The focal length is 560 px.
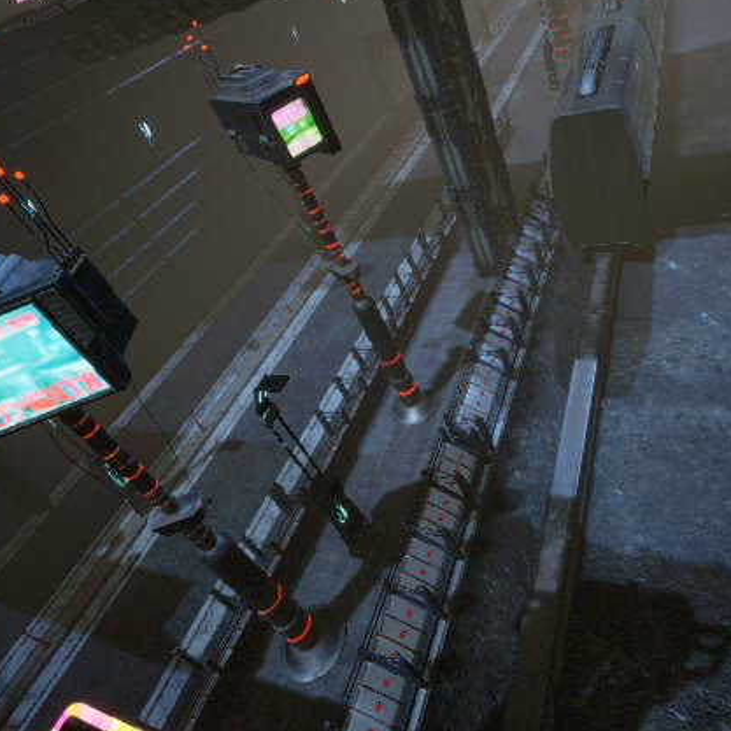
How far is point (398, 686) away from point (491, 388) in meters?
7.04

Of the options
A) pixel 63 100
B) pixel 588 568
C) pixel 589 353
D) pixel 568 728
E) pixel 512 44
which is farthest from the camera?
pixel 512 44

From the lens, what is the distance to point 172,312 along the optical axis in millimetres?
23844

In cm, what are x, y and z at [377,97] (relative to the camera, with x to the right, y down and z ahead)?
(88, -1820, 3613)

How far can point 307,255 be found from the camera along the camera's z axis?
25581 mm

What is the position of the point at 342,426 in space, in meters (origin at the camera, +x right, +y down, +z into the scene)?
(-0.53, 1.59, 15.86)

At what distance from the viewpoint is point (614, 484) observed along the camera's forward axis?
13180 mm

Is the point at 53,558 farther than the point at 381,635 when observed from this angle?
Yes

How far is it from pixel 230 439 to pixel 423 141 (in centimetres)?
2052

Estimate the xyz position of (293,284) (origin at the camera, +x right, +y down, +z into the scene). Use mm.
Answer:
(-2941, -3541, 24070)

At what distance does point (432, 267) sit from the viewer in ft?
64.4

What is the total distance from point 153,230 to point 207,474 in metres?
10.5

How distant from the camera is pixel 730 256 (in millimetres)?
16486

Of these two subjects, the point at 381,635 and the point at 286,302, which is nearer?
the point at 381,635

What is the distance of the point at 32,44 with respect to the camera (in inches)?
729

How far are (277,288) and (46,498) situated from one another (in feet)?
35.5

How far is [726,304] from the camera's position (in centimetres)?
1530

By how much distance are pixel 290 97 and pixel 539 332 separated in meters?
10.3

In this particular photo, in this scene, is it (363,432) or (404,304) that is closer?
(363,432)

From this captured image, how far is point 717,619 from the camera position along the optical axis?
1054 cm

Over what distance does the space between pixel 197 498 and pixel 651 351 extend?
492 inches

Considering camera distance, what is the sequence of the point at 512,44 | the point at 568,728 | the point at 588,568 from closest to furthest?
the point at 568,728
the point at 588,568
the point at 512,44

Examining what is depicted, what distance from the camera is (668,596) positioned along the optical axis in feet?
36.6
